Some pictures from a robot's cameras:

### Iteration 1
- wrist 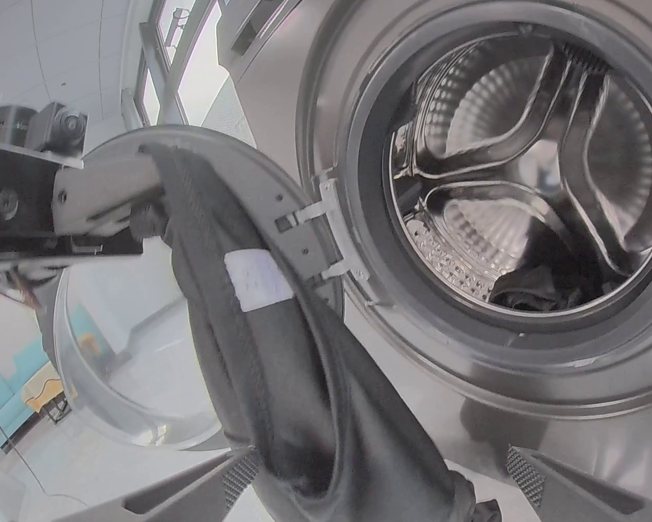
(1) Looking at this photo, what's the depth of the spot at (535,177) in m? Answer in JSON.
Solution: {"answer_m": 0.358}
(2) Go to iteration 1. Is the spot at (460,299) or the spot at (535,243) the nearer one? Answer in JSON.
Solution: {"answer": "spot at (460,299)"}
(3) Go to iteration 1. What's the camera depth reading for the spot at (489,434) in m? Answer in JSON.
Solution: {"answer_m": 0.275}

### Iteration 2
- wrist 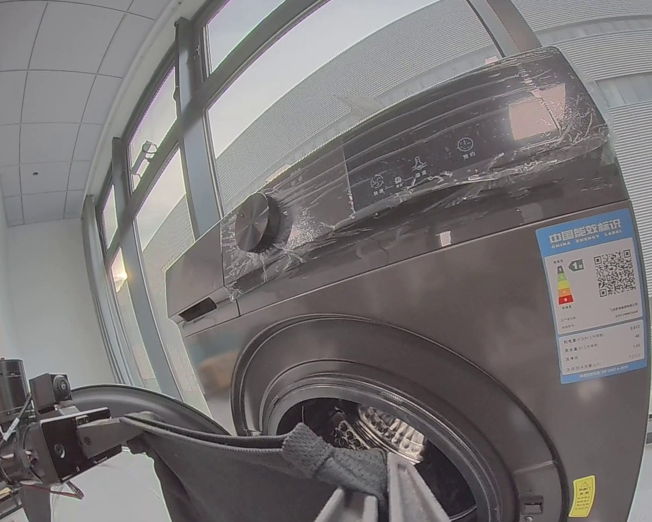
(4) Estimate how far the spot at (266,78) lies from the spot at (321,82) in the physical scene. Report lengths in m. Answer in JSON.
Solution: {"answer_m": 0.373}
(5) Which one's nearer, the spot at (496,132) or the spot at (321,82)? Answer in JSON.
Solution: {"answer": "spot at (496,132)"}
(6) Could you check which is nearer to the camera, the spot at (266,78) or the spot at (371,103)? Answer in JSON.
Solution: {"answer": "spot at (371,103)"}
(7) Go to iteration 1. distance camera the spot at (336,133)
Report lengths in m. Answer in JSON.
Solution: {"answer_m": 0.280}
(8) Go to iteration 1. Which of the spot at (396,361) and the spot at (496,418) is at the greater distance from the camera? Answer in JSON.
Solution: {"answer": "spot at (396,361)"}
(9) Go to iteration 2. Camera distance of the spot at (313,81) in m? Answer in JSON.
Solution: {"answer_m": 1.150}
